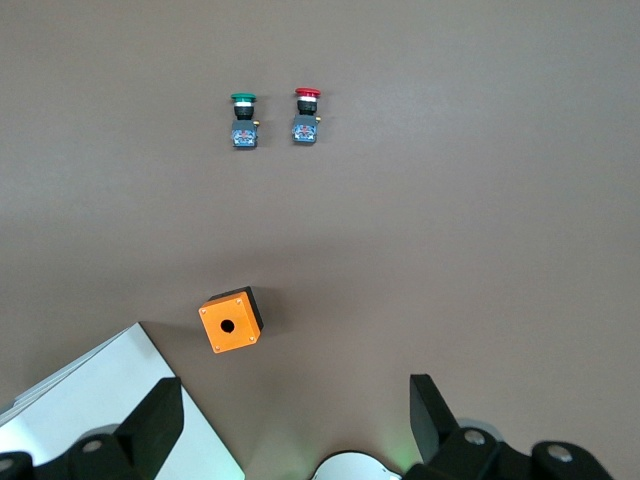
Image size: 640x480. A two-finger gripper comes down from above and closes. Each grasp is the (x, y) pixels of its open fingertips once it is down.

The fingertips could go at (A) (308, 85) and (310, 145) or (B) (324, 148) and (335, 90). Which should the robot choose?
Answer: A

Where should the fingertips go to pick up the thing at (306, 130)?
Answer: [[290, 114], [326, 119]]

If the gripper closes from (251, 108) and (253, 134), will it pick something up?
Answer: No

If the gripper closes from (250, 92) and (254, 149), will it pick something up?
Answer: Yes

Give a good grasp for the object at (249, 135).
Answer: [[230, 121], [264, 121]]

